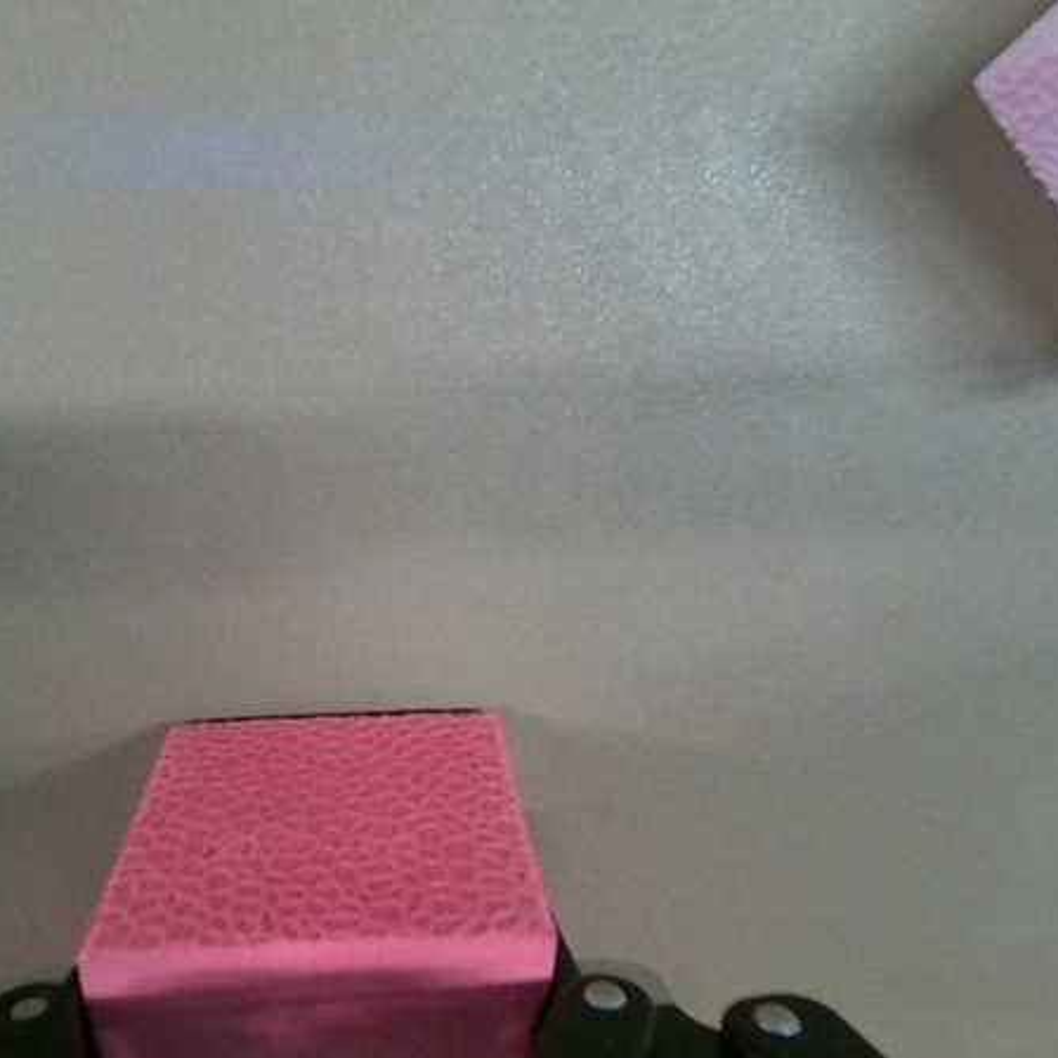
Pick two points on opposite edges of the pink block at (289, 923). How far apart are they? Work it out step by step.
Actual size ≈ 5.7 cm
Opposite edges: (93, 923), (551, 923)
Apparent size = 551 − 93 = 458 px
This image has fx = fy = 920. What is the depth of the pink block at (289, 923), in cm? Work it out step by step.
Distance from the camera = focal length × actual size / apparent size = 920 × 5.7 / 458 = 11.4 cm
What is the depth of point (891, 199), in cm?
15.5
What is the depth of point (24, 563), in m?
0.160
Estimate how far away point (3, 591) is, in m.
0.161
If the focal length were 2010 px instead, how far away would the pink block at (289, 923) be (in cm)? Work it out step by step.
Distance from the camera = focal length × actual size / apparent size = 2010 × 5.7 / 458 = 25.0 cm
